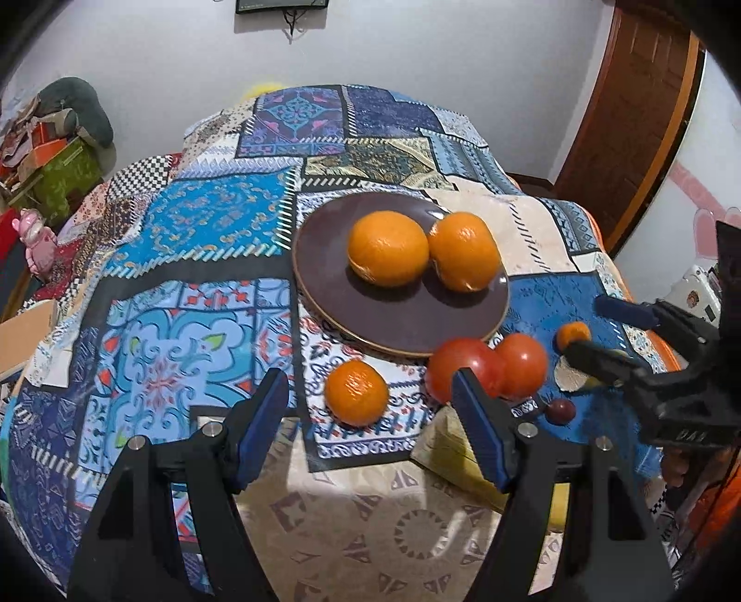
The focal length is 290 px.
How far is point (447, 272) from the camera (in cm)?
21.4
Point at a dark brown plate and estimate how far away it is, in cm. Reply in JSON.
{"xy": [410, 320], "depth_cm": 21.7}
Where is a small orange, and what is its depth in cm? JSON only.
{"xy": [467, 260], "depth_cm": 20.5}
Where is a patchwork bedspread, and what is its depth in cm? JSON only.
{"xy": [178, 295], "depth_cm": 19.4}
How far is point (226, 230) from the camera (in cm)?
25.2
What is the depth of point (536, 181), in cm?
190.7
